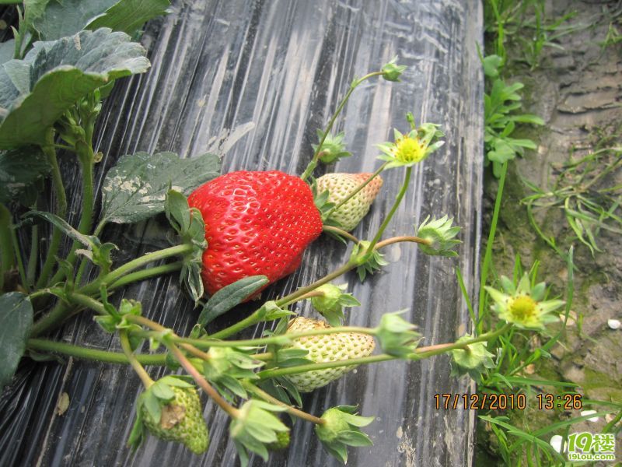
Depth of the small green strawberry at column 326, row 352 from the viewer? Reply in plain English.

In camera coordinates, the small green strawberry at column 326, row 352 has a depth of 30.3 cm.

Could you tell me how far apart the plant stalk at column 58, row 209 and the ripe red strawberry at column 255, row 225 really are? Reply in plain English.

From the plant stalk at column 58, row 209 to the ripe red strawberry at column 255, row 225 it is 7.6 cm.

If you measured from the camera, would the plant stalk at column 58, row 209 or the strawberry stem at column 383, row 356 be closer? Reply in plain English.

Looking at the plant stalk at column 58, row 209 and the strawberry stem at column 383, row 356, what sits nearer the lens is the strawberry stem.

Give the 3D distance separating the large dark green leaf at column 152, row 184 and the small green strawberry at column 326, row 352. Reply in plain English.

Between the large dark green leaf at column 152, row 184 and the small green strawberry at column 326, row 352, the distance is 9.5 cm.

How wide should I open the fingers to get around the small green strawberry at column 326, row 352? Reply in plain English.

For the small green strawberry at column 326, row 352, the width is 2.2 cm.

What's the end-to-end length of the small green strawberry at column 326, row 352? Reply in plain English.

The physical length of the small green strawberry at column 326, row 352 comes to roughly 3.3 cm.

